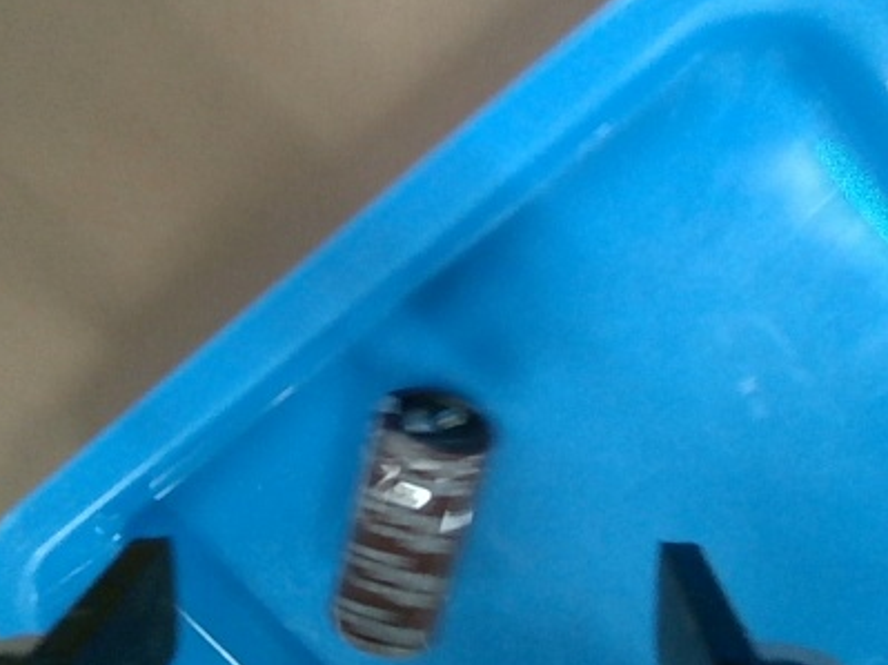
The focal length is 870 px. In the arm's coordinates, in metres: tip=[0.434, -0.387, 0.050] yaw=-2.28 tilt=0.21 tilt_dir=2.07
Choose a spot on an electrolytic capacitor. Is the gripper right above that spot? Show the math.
Electrolytic capacitor: at (412, 521)
Where the gripper would land: (438, 487)
Gap right in the picture ≈ -0.006 m
Gap up in the picture ≈ -0.009 m
Picture right, in the arm's axes = (cos(yaw), sin(yaw)) = (cos(-2.28), sin(-2.28)) = (-0.651, -0.759)
Picture up, in the arm's axes = (-sin(yaw), cos(yaw)) = (0.759, -0.651)
Move = gap right × picture right + gap up × picture up = -0.006 × (-0.651, -0.759) + (-0.009) × (0.759, -0.651) = (-0.003, 0.010) m
Target = tip + move = (0.434, -0.387) + (-0.003, 0.010) = (0.431, -0.377) m
Distance to move = √((-0.003)² + 0.010²) = 0.010 m
Lined up (within 0.02 m)? 0.010 < 0.02, so yes
